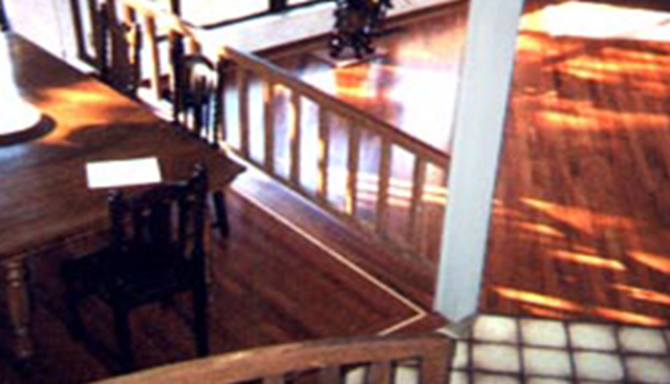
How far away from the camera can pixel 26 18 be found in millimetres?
5970

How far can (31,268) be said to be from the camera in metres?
4.31

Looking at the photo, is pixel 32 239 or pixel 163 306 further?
pixel 163 306

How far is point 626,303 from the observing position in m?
4.38

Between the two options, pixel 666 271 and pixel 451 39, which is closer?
pixel 666 271

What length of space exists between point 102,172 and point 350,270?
1265 mm

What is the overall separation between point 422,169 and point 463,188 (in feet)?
0.81

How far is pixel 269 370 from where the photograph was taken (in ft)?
7.10

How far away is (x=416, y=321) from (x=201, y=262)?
1045 mm

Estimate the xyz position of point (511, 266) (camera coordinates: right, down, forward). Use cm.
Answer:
(89, 38, 466)

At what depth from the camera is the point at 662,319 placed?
4265 millimetres

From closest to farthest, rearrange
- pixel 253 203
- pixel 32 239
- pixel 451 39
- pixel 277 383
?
pixel 277 383 < pixel 32 239 < pixel 253 203 < pixel 451 39

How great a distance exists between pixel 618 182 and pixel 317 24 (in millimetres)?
3080

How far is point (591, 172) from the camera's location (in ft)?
18.4

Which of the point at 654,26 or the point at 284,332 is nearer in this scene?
the point at 284,332

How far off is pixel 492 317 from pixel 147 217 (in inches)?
64.5

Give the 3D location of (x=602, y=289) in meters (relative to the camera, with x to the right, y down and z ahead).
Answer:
(1.30, 0.47, 4.49)

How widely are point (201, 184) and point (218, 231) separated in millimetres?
1273

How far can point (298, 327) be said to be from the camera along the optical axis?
3981 millimetres

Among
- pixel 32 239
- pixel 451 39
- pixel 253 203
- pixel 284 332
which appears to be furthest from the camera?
pixel 451 39

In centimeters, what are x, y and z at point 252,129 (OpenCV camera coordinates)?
(-54, -41, 606)

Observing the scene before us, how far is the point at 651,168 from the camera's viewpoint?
568cm

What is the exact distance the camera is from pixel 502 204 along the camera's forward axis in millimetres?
5247
